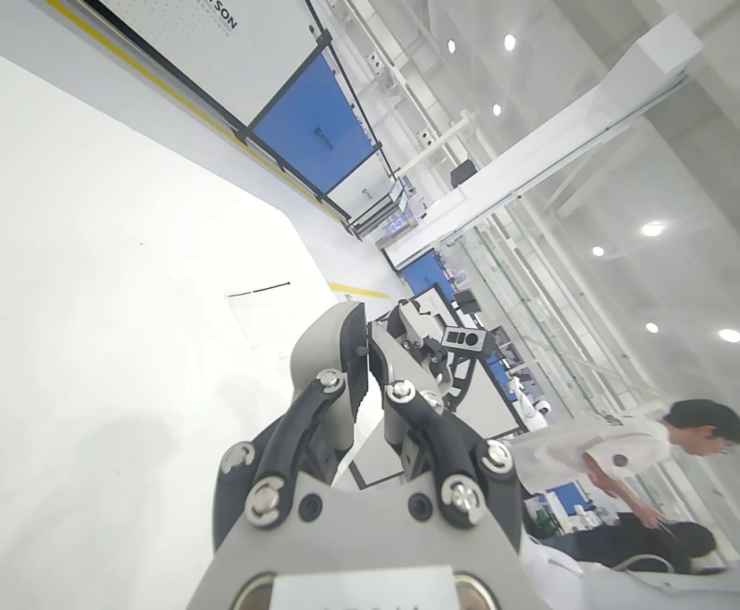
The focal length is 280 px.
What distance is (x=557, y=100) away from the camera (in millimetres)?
2983

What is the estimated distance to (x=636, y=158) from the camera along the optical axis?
267.2cm

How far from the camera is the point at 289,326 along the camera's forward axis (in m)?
0.455

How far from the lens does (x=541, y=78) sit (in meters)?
2.999

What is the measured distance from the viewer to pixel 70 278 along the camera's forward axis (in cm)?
21.9

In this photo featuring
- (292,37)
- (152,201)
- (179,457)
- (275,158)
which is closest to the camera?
(179,457)

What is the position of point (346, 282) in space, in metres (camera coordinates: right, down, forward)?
(-0.153, -0.337, 2.366)

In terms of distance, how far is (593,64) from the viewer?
2.447 metres

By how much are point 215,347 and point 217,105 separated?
7.005ft

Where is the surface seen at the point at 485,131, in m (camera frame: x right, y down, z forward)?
(2.028, -3.125, 4.281)

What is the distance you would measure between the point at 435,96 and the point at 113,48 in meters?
4.918

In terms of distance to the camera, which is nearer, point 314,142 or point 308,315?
point 308,315

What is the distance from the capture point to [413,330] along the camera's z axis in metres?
0.277

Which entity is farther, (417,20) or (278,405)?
(417,20)

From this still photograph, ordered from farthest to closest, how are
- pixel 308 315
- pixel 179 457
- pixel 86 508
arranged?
pixel 308 315, pixel 179 457, pixel 86 508

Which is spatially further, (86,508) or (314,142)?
(314,142)

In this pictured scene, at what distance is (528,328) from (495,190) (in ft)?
9.269

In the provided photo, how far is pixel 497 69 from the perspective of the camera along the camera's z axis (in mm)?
3485

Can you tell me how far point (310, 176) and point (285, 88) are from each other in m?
0.816

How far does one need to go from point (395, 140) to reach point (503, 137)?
1.770 metres

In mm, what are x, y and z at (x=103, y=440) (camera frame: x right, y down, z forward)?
(-191, 88, 186)

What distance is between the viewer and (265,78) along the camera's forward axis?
166.1 cm

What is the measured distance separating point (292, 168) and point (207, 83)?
89.6cm
